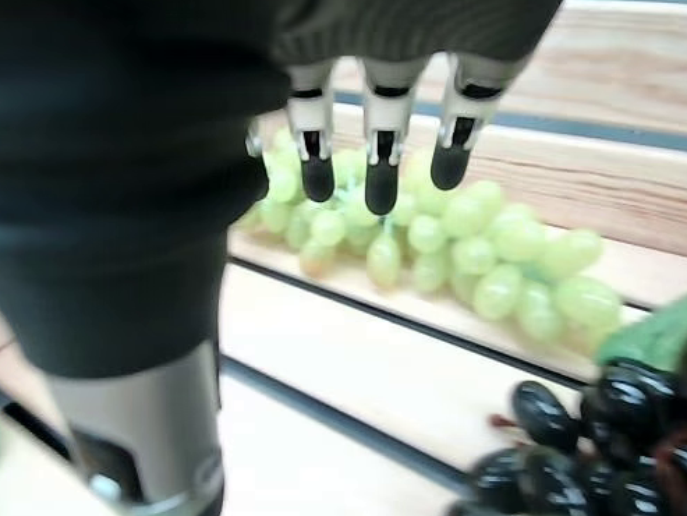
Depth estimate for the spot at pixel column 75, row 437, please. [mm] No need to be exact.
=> 71
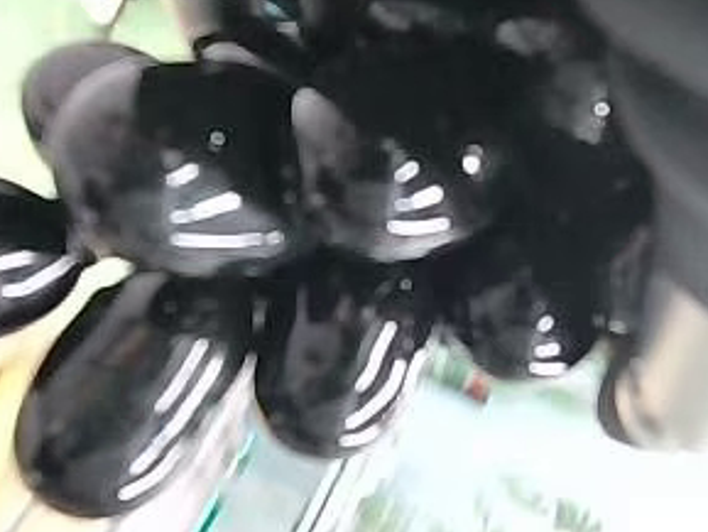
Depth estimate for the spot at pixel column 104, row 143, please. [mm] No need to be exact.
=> 101
